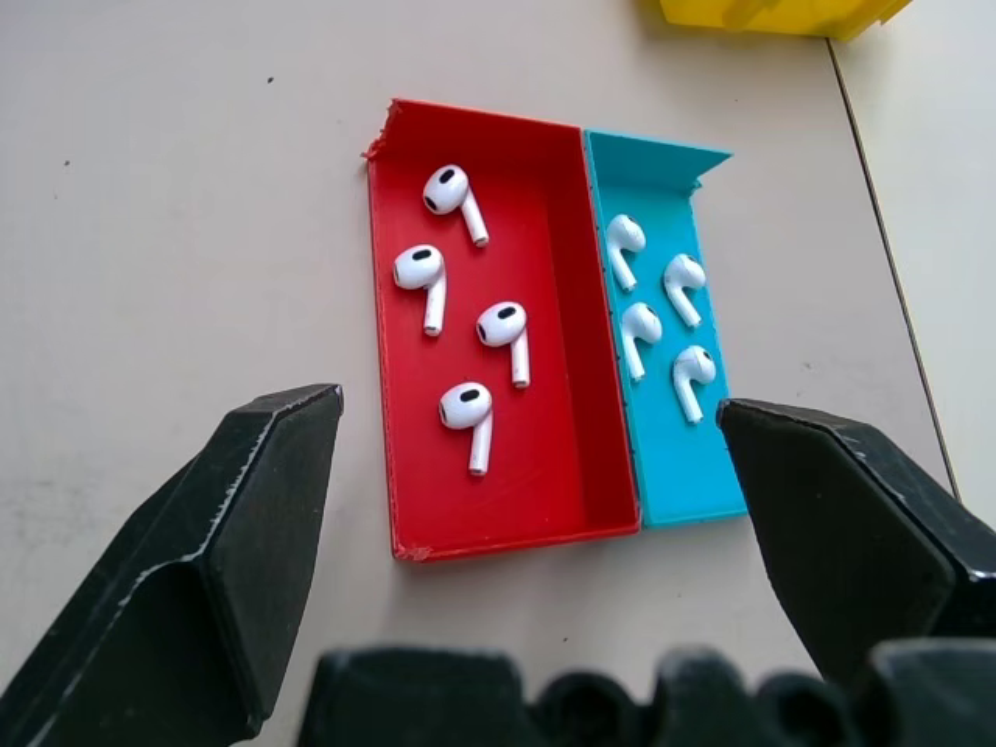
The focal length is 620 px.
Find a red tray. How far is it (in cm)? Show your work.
Location: (557, 481)
Endpoints: (379, 333), (607, 315)
Size in the image = √((607 - 379)² + (333 - 315)²) = 229 px
Physical size ≈ 7.7 cm
Depth = focal length · physical size / size in the image = 620 · 7.7 / 229 = 20.8 cm
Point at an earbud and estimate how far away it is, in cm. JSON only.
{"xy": [447, 193], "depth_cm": 21.5}
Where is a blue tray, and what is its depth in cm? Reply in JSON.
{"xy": [645, 179], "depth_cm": 25.7}
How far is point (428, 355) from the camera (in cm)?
20.7
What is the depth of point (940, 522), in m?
0.062
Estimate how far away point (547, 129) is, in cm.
21.9
